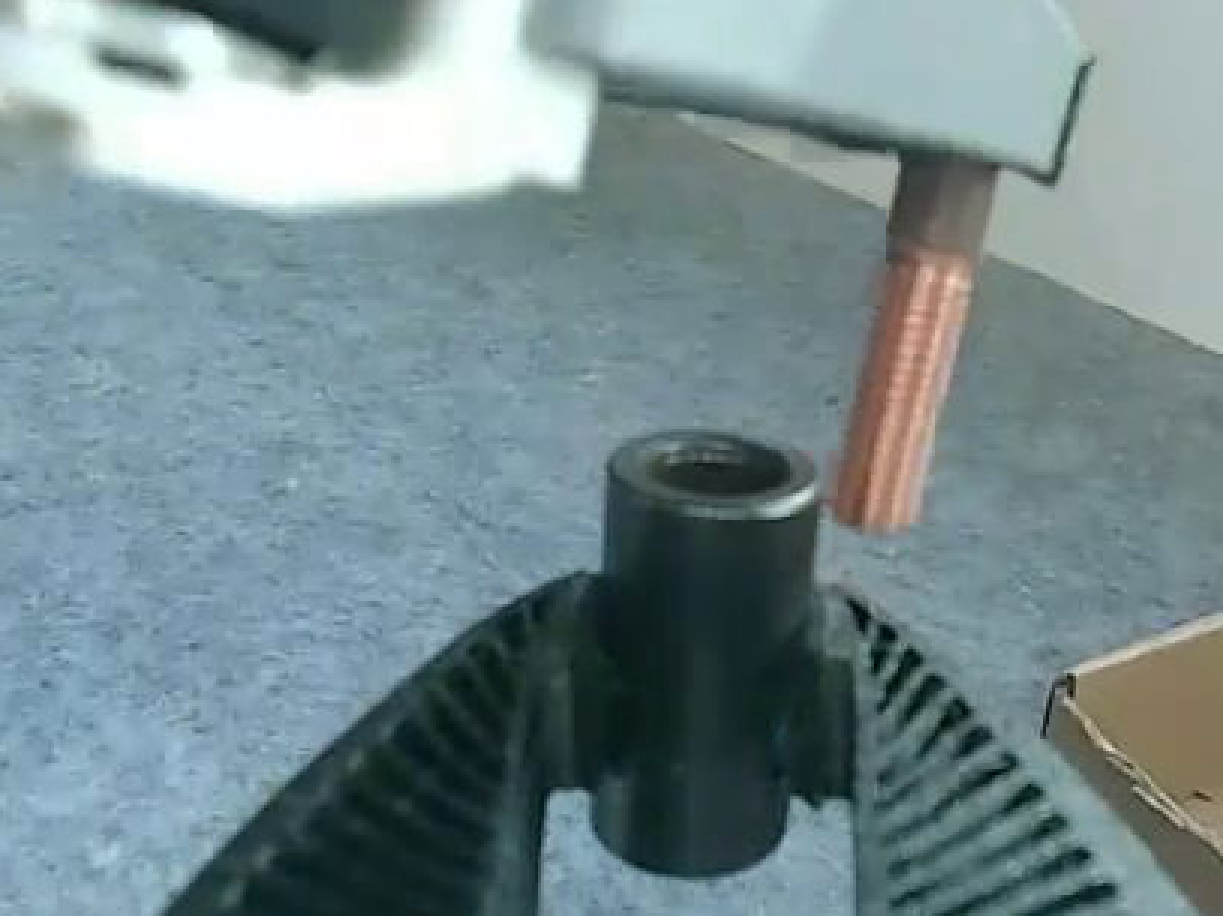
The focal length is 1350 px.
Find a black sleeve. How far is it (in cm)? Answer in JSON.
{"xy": [704, 644], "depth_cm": 10.9}
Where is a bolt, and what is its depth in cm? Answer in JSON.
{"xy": [942, 250], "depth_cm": 13.6}
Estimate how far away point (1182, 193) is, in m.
0.521
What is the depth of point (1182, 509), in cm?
42.1
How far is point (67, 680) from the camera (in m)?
0.310
